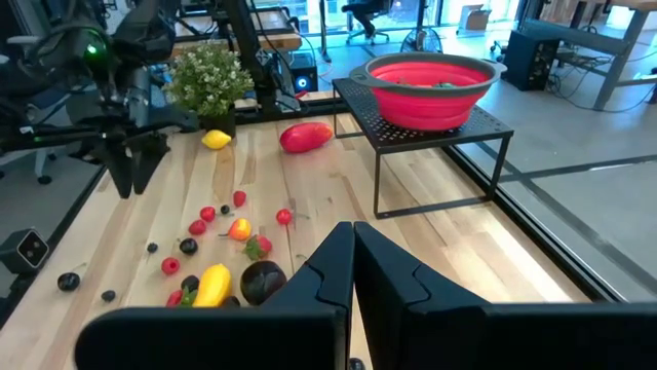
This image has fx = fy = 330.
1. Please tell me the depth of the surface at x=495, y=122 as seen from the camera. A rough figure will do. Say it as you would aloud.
Fifty-one centimetres.
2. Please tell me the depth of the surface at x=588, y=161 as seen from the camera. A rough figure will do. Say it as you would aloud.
Two hundred eleven centimetres.
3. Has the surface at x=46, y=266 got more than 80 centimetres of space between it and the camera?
No.
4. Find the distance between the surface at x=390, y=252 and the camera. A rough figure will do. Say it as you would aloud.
Eight centimetres.
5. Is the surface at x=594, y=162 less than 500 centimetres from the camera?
Yes.
